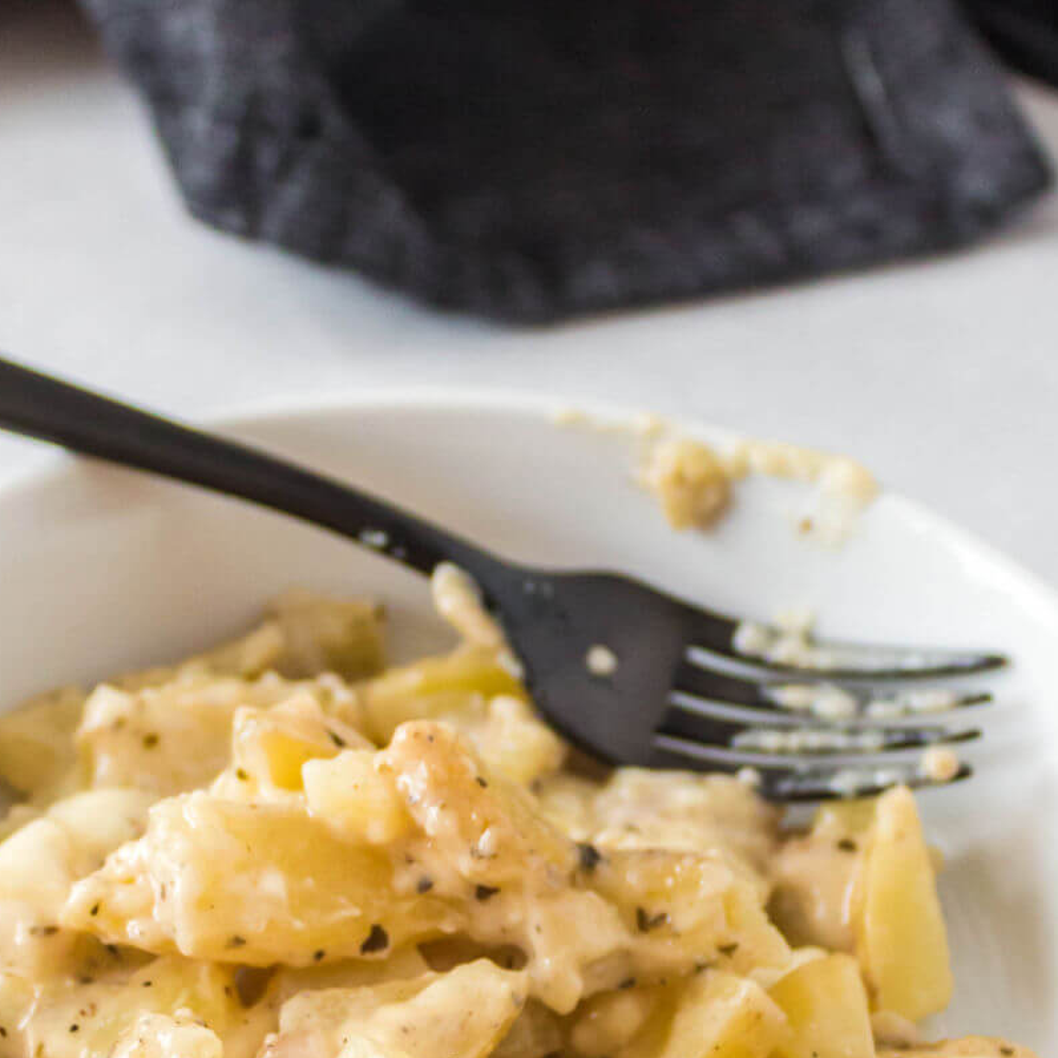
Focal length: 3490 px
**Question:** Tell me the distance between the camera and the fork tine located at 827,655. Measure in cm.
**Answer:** 42.4

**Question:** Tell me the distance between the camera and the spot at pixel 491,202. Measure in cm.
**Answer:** 53.7

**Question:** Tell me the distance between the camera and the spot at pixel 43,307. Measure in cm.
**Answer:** 53.7

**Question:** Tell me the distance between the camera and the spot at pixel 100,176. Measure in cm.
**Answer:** 56.6

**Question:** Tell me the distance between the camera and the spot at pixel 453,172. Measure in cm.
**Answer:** 54.4

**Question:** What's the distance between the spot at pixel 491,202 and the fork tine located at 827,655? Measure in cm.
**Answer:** 13.7

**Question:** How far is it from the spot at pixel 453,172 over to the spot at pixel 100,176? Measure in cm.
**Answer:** 6.1

